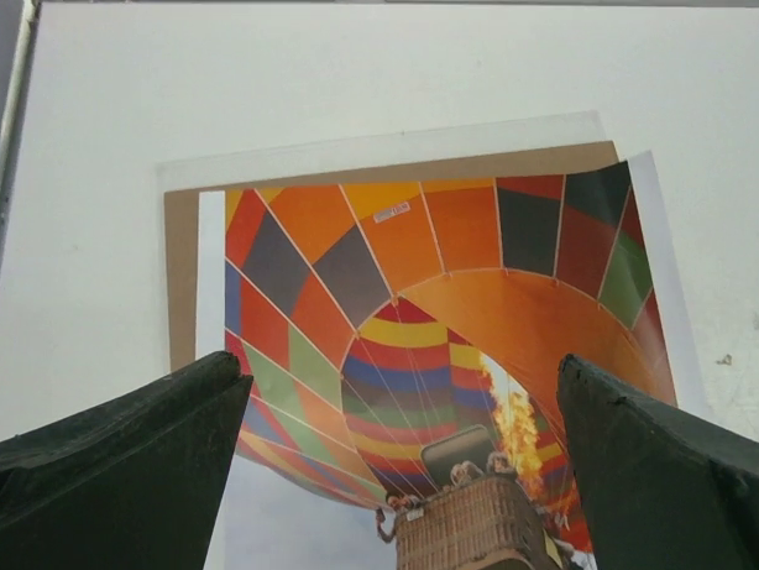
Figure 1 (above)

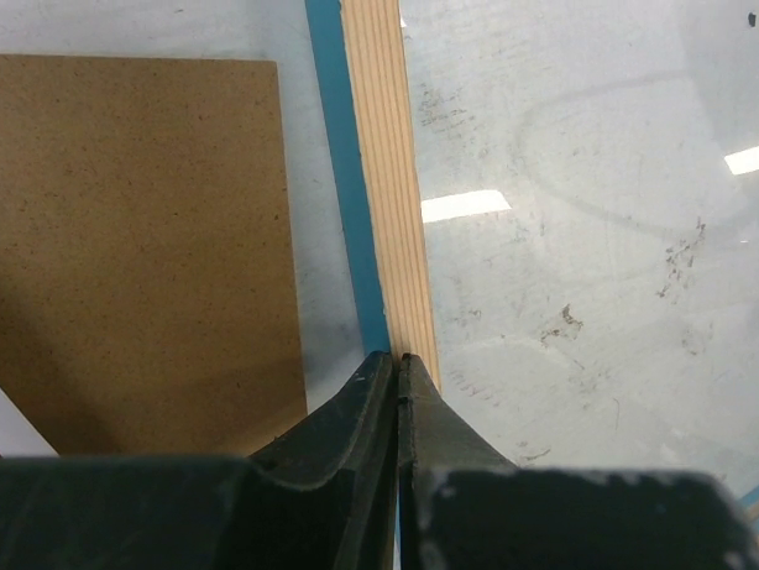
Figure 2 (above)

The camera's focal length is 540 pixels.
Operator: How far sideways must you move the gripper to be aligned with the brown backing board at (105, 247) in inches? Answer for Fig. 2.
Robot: left: 2.6 inches
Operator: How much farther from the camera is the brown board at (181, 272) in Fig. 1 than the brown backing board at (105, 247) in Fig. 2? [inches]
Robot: 8.3 inches
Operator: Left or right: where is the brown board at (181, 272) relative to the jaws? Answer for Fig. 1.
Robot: left
